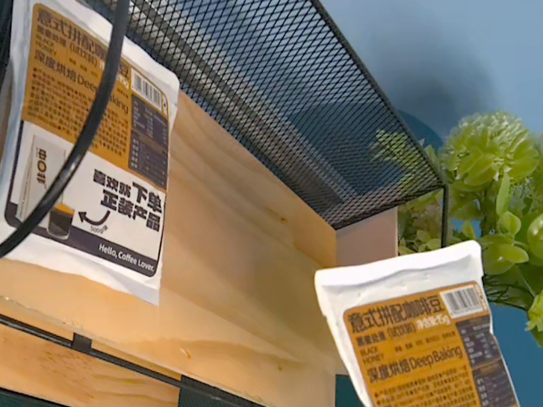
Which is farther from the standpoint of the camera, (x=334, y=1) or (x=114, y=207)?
(x=334, y=1)

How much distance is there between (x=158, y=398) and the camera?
411 mm

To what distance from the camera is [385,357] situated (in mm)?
195

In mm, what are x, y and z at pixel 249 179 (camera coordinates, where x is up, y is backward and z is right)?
(12, -321, -17)

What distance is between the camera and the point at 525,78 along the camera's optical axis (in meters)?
0.585

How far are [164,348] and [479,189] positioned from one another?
0.333 meters

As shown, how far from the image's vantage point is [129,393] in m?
0.385

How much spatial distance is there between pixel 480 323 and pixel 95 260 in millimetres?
160

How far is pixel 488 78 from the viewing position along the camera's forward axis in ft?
1.911

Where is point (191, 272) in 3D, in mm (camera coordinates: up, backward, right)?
(-34, -260, -43)

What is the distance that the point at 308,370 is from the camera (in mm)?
343

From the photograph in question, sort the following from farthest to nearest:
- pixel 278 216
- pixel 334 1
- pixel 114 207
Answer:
1. pixel 334 1
2. pixel 278 216
3. pixel 114 207

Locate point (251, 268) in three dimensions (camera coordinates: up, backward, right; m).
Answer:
(-0.038, -0.306, -0.014)

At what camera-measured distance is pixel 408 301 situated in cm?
20.9

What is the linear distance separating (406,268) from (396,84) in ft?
1.311

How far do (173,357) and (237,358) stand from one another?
0.168 ft

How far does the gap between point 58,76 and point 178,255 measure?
10.1 cm

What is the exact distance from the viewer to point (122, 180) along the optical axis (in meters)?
0.214

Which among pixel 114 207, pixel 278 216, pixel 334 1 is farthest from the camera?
pixel 334 1

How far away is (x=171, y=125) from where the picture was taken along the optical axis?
0.843ft

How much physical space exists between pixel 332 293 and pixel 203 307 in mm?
94

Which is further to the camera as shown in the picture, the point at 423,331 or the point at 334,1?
the point at 334,1
